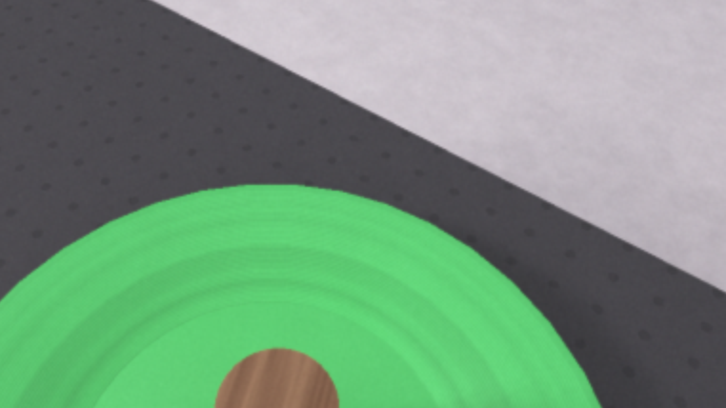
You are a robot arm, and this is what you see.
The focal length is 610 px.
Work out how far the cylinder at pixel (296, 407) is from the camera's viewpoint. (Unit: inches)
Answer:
6.3 inches.
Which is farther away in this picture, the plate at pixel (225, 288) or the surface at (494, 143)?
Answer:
The surface at (494, 143).
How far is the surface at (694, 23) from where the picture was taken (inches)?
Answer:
70.5 inches.
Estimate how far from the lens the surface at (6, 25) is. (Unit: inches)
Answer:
13.3 inches.
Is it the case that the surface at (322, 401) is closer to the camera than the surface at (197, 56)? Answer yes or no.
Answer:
Yes.
